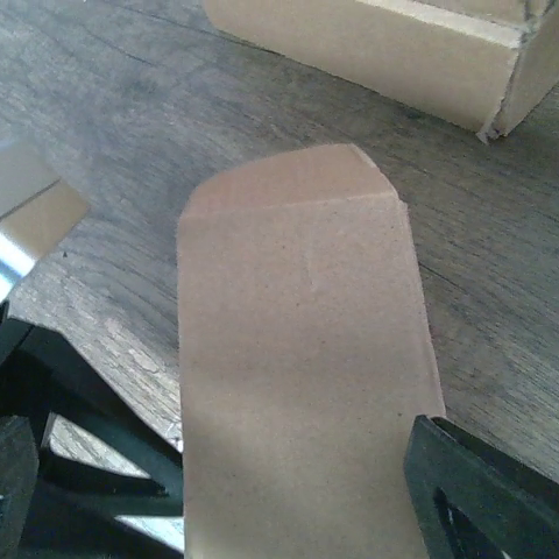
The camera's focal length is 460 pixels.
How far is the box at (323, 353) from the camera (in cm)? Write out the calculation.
Actual size ≈ 6.3 cm
Edge pixels: (181, 357), (432, 350)
Apparent size = √((432 - 181)² + (357 - 350)²) = 251 px
Distance from the camera = focal length · actual size / apparent size = 460 · 6.3 / 251 = 11.5 cm
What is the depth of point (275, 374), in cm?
11.5
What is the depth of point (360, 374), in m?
0.107
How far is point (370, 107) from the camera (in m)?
0.233
